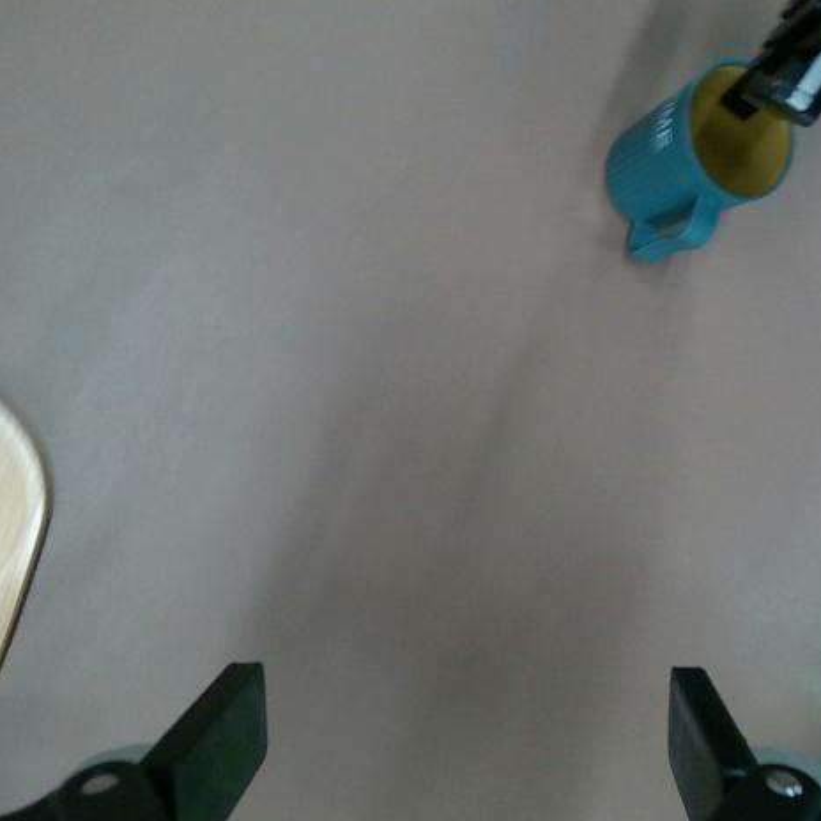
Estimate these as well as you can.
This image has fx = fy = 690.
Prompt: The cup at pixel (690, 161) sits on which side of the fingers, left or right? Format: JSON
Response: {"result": "right"}

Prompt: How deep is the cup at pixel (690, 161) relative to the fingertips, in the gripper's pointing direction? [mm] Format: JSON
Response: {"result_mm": 239}

